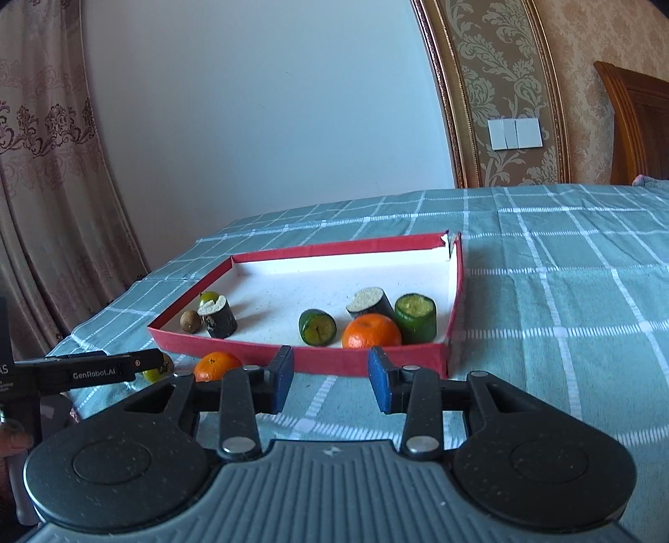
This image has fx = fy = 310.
Q: distance from camera to pixel x=476, y=341?
(A) 8.8 inches
(B) 2.9 inches
(C) 5.0 inches
A: A
Q: checking depth order, pixel x=504, y=82 or the mandarin at pixel x=371, y=331 nearer the camera?
(A) the mandarin at pixel x=371, y=331
(B) pixel x=504, y=82
A: A
Q: How far is it from the shallow red box at pixel x=338, y=361 over to pixel x=389, y=210?
(A) 7.9 inches
(B) 16.8 inches
A: B
Q: what depth is pixel x=127, y=238 at
(A) 42.2 inches
(B) 79.5 inches
A: A
Q: Let me know the depth of the shallow red box at pixel x=338, y=361.
(A) 2.3 inches
(B) 8.5 inches
(C) 4.4 inches
(D) 16.6 inches
A: B
Q: Can you estimate how far pixel x=476, y=341 is from the mandarin at pixel x=371, y=331?
(A) 6.0 inches
(B) 3.4 inches
A: B
Q: Who is nearer to the camera, pixel x=173, y=161 or pixel x=493, y=368?
(A) pixel x=173, y=161
(B) pixel x=493, y=368
A: B
Q: Which is closer to the camera if you compare pixel x=252, y=160 and pixel x=389, y=210?
(A) pixel x=252, y=160
(B) pixel x=389, y=210
A: B
